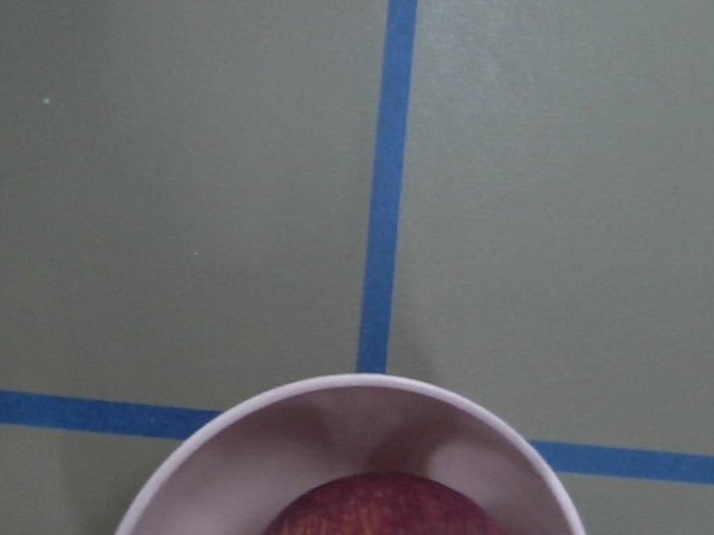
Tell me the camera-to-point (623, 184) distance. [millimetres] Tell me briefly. From the lens, point (623, 184) is about 226 mm away.
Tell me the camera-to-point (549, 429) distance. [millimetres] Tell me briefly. From the lens, point (549, 429) is about 215 mm away.
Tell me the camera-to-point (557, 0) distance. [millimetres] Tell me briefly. From the lens, point (557, 0) is about 226 mm away.
